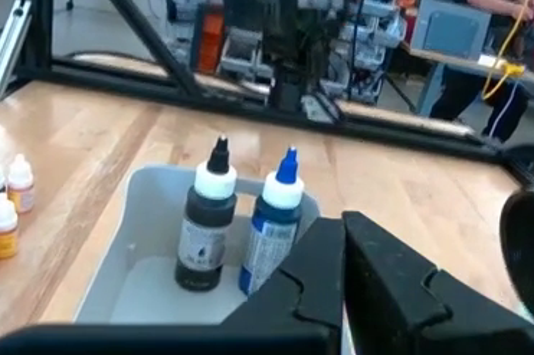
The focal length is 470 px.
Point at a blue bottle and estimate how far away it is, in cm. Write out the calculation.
Location: (275, 216)
Endpoints: (252, 216), (297, 227)
Size in the image = √((297 - 252)² + (227 - 216)²) = 46 px
True size ≈ 3.2 cm
Distance = focal length · true size / size in the image = 470 · 3.2 / 46 = 32.7 cm
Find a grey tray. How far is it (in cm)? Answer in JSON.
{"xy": [136, 295], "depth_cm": 32.8}
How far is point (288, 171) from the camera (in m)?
0.321
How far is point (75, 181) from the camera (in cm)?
44.6
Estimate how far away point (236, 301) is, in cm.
34.7
